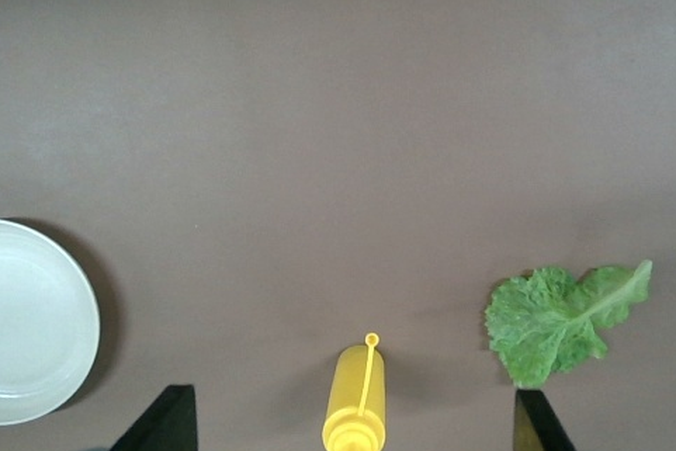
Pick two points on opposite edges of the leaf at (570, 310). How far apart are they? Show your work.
True span ≈ 16.8 cm
Opposite edges: (491, 349), (649, 273)
Apparent span = sqrt((649 - 491)^2 + (349 - 273)^2) = 175 px
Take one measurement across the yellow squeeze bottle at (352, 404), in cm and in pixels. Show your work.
True span ≈ 4.4 cm
Opposite edges: (329, 404), (384, 404)
Apparent span = 384 - 329 = 55 px
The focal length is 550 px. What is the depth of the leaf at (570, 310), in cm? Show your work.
Distance from the camera = focal length * true span / apparent span = 550 * 16.8 / 175 = 52.8 cm
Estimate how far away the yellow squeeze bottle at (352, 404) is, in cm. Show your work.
Distance from the camera = focal length * true span / apparent span = 550 * 4.4 / 55 = 44.0 cm
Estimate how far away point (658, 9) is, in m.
0.529
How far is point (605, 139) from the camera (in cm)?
53.8
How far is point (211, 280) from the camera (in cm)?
53.5
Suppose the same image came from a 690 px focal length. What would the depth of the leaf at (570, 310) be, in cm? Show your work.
Distance from the camera = focal length * true span / apparent span = 690 * 16.8 / 175 = 66.2 cm
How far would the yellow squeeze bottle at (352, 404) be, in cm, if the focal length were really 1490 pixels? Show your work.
Distance from the camera = focal length * true span / apparent span = 1490 * 4.4 / 55 = 119.2 cm
